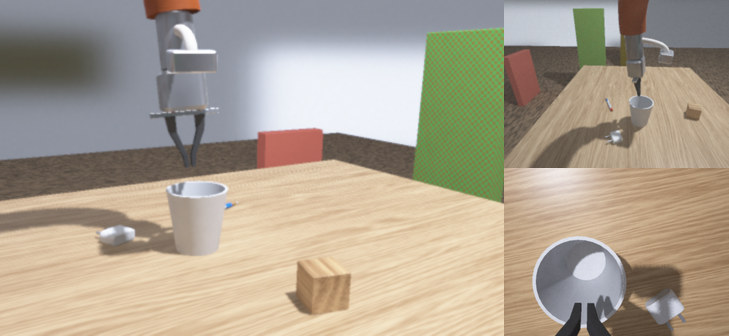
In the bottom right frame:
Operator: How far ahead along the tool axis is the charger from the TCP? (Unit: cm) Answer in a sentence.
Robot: In the pointing direction, the distance still to close between the jaws and the charger is 8.1 cm.
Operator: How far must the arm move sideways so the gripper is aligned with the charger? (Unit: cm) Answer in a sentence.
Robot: Compared with the fingertips, the charger sits off to the side by 9.8 cm right.
